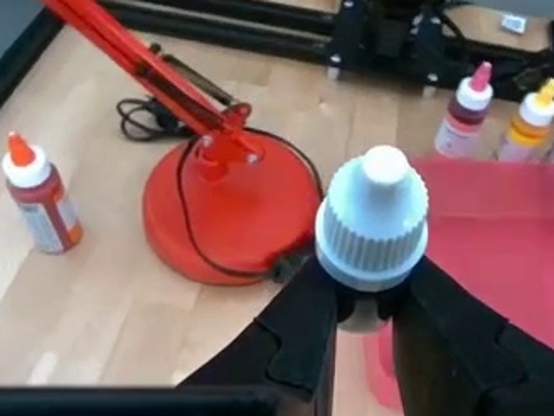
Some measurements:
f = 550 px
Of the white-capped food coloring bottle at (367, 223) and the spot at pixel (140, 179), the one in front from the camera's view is the white-capped food coloring bottle at (367, 223).
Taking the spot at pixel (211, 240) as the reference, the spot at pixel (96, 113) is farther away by 4.5 in.
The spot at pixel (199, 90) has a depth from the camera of 16.1 in.
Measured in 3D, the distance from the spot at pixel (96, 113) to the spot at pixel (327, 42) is 10.1 in.
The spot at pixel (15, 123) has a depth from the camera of 20.8 in.
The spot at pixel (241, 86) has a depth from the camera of 22.7 in.
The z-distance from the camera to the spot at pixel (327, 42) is 23.6 in.
